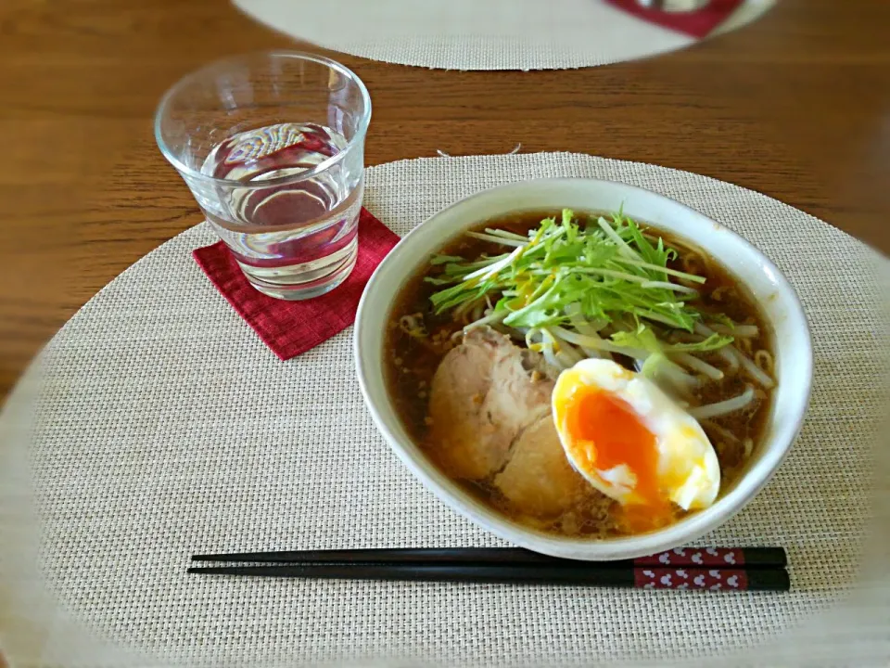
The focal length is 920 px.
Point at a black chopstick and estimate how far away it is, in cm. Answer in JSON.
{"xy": [531, 576], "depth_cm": 33.0}
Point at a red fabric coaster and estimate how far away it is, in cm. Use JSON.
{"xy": [298, 314], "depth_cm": 41.3}
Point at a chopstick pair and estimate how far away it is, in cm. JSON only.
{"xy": [522, 566], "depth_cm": 33.2}
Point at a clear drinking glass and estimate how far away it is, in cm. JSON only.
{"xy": [273, 163], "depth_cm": 44.4}
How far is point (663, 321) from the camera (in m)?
0.366
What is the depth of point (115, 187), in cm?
47.5
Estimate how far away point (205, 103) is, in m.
0.433
